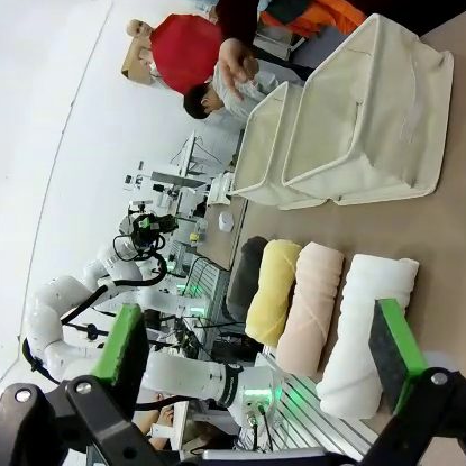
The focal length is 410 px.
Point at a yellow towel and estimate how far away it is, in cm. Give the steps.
Location: (267, 314)
Edge pixels: (261, 342), (283, 240)
Size in pixels = √((283 − 261)² + (342 − 240)²) = 104 px
True size ≈ 21.3 cm
Distance from the camera = focal length × true size ÷ size in pixels = 410 × 21.3 ÷ 104 = 84.0 cm
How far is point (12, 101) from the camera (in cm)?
446.8
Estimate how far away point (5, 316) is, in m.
4.33
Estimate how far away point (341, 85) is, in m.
0.74
